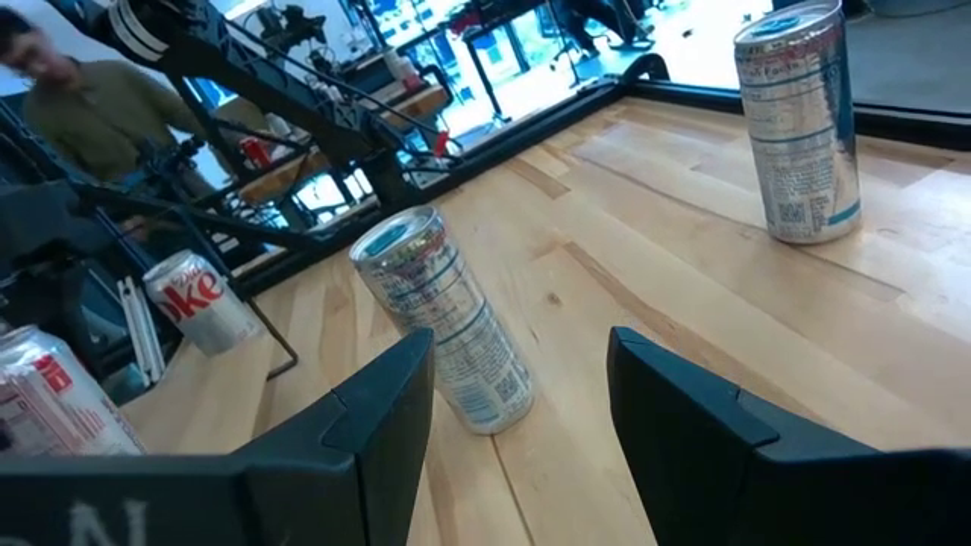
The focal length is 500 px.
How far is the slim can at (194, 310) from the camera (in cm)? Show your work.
Real span ≈ 6.3 cm
Edge pixels: (177, 326), (225, 282)
Apparent span = sqrt((225 - 177)^2 + (326 - 282)^2) = 65 px
Distance from the camera = focal length * real span / apparent span = 500 * 6.3 / 65 = 48.5 cm
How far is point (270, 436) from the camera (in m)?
0.062
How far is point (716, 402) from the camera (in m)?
0.071
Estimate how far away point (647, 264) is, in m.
0.377
